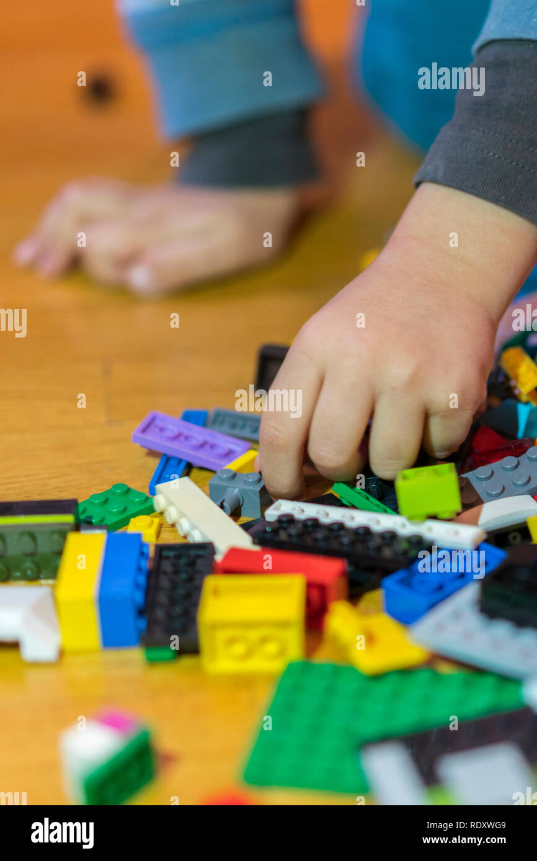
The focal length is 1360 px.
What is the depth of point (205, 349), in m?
0.519
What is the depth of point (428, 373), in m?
0.370
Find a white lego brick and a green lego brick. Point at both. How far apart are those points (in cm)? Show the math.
White lego brick: pixel (384, 523), depth ≈ 36.3 cm
Green lego brick: pixel (358, 718), depth ≈ 31.6 cm
Offset in the image plane ≈ 4.3 cm
Depth offset = 36.3 − 31.6 = 4.7 cm
Total distance = √(offset in the image plane² + depth offset²) = √(4.3² + 4.7²) = 6.4 cm
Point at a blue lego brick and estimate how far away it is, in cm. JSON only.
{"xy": [434, 584], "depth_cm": 34.6}
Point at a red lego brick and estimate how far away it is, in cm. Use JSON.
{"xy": [294, 564], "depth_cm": 34.9}
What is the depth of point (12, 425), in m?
0.463
